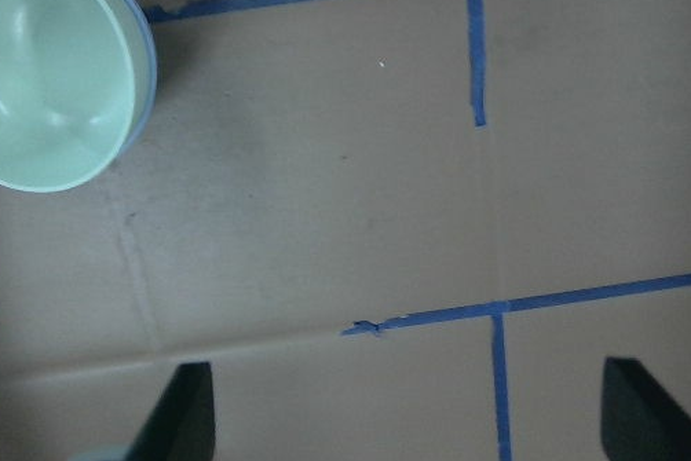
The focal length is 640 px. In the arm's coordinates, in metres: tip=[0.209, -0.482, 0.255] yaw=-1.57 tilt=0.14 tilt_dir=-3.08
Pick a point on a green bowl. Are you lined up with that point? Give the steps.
Green bowl: pixel (33, 48)
Going straight down, the gripper lands at: (372, 140)
Gap right in the image ~ -0.204 m
Gap up in the image ~ 0.065 m
Image right, in the arm's axes = (cos(yaw), sin(yaw)) = (cos(-1.57), sin(-1.57)) = (0.001, -1.000)
Image up, in the arm's axes = (-sin(yaw), cos(yaw)) = (1.000, 0.001)
Move = gap right * image right + gap up * image up = -0.204 * (0.001, -1.000) + 0.065 * (1.000, 0.001) = (0.065, 0.204) m
Target = tip + move = (0.209, -0.482) + (0.065, 0.204) = (0.274, -0.278) m
Distance to move = sqrt(0.065**2 + 0.204**2) = 0.214 m
Lined up (within 0.02 m)? 0.214 >= 0.02, so no
